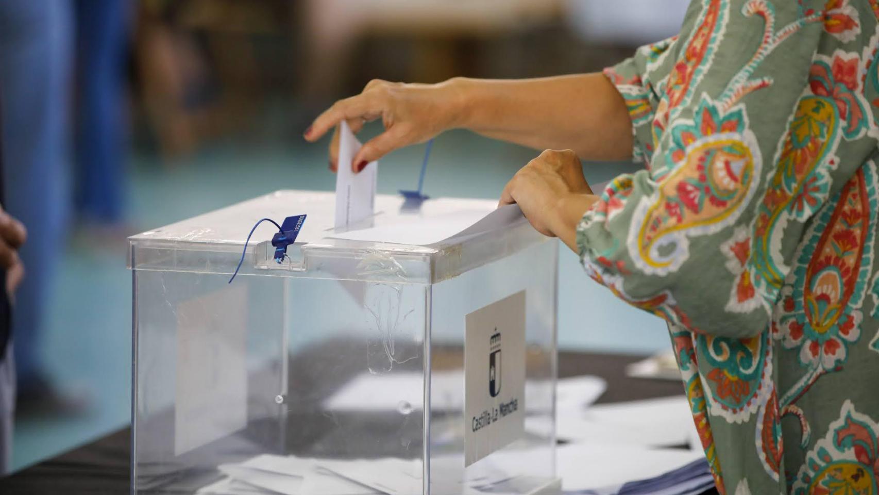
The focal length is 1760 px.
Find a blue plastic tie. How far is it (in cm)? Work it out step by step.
Location: (418, 194)
Edge pixels: (409, 208), (432, 139)
Apparent span = √((432 − 409)² + (208 − 139)²) = 73 px
Actual span ≈ 7.3 cm
Depth = focal length × actual span ÷ apparent span = 1760 × 7.3 ÷ 73 = 176.0 cm
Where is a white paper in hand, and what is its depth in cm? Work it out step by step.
Location: (352, 183)
Edge pixels: (343, 120), (355, 223)
Apparent span = √((355 − 343)² + (223 − 120)²) = 104 px
Actual span ≈ 9.8 cm
Depth = focal length × actual span ÷ apparent span = 1760 × 9.8 ÷ 104 = 165.8 cm
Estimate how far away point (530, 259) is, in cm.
168.5
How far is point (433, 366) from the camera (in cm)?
149.6
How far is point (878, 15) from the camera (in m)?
1.441
